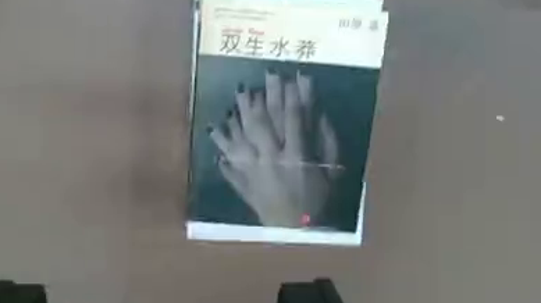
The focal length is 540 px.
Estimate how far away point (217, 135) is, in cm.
50.1
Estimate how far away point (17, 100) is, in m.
0.548
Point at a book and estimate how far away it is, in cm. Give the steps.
Pixel: (287, 63)
Edge pixels: (189, 113), (371, 121)
Size in the image = sqrt((371 - 189)**2 + (121 - 113)**2) = 182 px
Actual size ~ 16.8 cm
Distance = focal length * actual size / size in the image = 540 * 16.8 / 182 = 49.8 cm
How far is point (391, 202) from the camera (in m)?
0.569
